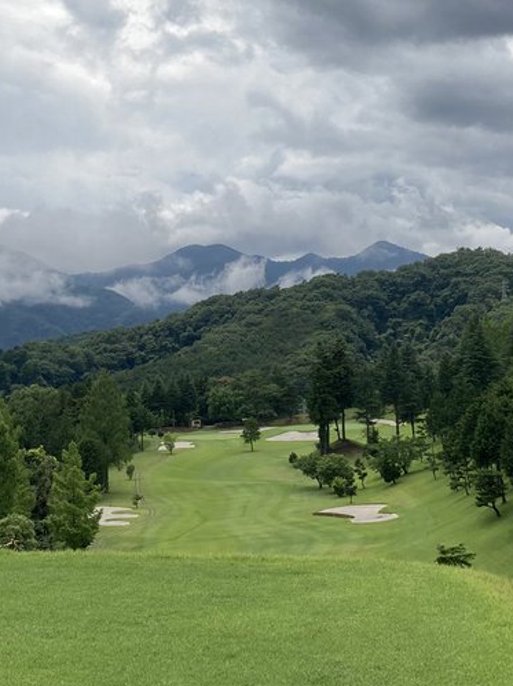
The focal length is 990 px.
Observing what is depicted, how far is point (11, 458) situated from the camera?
61159mm

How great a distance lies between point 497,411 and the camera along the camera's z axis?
233ft

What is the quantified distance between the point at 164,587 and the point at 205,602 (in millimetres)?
1611

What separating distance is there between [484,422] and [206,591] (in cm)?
5288

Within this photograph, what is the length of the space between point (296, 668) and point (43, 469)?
6320cm

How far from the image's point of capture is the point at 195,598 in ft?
68.7

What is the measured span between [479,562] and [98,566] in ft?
133

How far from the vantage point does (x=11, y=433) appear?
208 feet

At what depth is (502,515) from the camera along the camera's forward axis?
6788 centimetres

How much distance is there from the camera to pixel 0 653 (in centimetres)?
1726

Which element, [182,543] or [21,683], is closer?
[21,683]

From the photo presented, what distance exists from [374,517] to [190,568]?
54.7 m

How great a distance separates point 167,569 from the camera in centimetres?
2368

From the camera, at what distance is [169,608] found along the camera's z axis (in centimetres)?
2018

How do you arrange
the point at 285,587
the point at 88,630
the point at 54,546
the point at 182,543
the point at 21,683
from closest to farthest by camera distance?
the point at 21,683, the point at 88,630, the point at 285,587, the point at 54,546, the point at 182,543

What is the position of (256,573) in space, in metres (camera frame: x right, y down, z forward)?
(-0.04, 5.07, 23.22)

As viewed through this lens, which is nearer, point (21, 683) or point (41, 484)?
point (21, 683)

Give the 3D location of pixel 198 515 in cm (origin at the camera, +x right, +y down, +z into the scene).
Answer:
(-473, 1354, 8197)

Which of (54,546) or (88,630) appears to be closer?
(88,630)

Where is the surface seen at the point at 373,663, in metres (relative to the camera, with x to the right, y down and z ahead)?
(1.81, 4.96, 16.63)

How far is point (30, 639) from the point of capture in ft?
59.4

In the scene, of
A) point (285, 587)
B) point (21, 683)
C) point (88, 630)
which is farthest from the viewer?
point (285, 587)

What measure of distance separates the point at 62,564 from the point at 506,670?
464 inches
